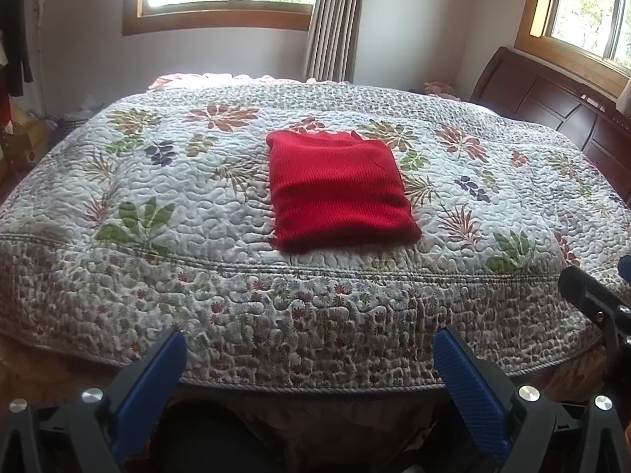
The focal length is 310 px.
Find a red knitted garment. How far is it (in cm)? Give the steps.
Pixel: (338, 189)
Endpoints: (269, 193), (403, 183)
Apparent span = sqrt((403 - 269)**2 + (193 - 183)**2) = 134 px
Physical span ~ 21.5 cm
Distance = focal length * physical span / apparent span = 310 * 21.5 / 134 = 49.7 cm
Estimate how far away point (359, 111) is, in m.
0.730
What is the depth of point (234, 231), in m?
0.428
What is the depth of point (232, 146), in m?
0.556
